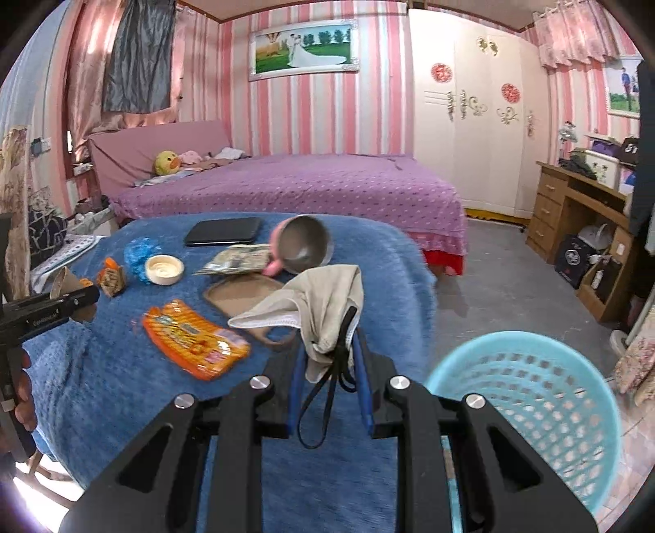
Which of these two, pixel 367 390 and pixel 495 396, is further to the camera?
pixel 495 396

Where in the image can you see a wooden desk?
(581, 217)

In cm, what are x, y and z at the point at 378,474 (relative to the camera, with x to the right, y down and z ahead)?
(3.3, 13.5, 12.3)

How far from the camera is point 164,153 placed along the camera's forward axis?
1646 mm

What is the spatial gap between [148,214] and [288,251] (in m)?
1.344

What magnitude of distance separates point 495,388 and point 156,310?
1.437 ft

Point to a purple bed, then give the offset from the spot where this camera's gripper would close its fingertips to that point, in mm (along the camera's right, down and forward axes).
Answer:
(307, 184), offset (-89, -401, 915)

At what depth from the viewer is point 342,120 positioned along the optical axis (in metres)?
2.531

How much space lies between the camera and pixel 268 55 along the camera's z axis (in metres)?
2.172

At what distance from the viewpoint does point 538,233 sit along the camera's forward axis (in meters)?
1.514

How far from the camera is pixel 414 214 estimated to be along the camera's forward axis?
968 mm

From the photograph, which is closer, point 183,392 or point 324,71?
point 183,392

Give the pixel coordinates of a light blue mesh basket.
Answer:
(532, 410)

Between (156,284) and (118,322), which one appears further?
(156,284)

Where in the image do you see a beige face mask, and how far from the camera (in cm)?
[324,304], 12.8 cm

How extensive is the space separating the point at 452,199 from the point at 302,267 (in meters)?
0.839

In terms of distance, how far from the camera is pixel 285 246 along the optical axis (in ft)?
1.099

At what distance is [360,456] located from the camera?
136 mm

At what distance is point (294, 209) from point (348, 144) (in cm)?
203.8

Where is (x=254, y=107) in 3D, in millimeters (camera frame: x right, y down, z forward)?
(-906, -1994, 2556)

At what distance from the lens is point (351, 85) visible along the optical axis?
90.52 inches
